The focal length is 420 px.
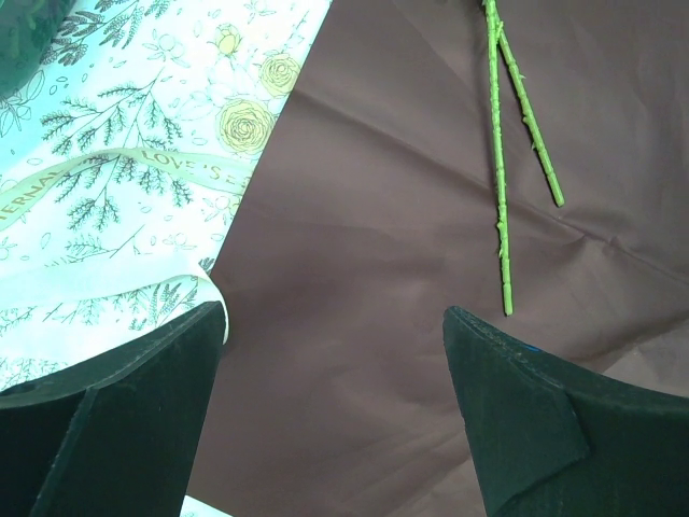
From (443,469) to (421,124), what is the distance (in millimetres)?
238

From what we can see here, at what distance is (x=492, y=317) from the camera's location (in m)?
0.29

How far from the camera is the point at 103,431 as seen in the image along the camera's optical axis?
0.07m

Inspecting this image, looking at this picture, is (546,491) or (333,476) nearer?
(546,491)

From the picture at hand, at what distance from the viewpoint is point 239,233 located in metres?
0.28

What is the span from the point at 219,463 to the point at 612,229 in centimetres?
31.6

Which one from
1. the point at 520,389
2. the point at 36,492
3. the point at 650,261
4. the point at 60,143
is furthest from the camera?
the point at 650,261

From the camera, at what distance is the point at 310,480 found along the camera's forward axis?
0.29m

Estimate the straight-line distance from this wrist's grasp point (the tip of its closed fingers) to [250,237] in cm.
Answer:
14.4

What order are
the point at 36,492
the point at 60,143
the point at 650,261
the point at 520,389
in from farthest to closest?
the point at 650,261 > the point at 60,143 > the point at 520,389 > the point at 36,492

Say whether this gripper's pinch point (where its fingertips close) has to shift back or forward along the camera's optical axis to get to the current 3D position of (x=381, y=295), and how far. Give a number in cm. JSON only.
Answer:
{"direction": "forward", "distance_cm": 13.6}

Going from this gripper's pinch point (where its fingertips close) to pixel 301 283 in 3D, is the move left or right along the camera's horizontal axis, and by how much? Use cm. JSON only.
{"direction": "left", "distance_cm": 2.1}

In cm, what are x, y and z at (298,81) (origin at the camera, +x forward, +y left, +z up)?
(27.2, 2.4, 11.7)

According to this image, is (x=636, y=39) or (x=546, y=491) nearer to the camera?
(x=546, y=491)

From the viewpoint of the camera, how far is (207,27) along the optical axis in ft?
0.88

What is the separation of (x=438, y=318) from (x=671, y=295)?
16.8cm

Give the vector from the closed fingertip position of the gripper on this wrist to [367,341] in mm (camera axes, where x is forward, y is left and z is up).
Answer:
(137, -23, -36)

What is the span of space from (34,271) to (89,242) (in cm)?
4.1

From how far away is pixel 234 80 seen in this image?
0.27 m

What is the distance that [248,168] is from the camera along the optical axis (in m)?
0.28

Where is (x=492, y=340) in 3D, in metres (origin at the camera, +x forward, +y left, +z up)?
(0.107, -0.040, -0.020)

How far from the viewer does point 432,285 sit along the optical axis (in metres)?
0.29

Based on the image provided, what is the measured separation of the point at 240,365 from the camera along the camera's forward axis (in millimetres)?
284

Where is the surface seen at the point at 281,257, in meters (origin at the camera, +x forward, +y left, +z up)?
(0.280, 0.036, 0.003)

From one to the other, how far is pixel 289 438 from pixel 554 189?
9.77 inches

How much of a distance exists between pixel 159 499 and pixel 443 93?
0.882 feet
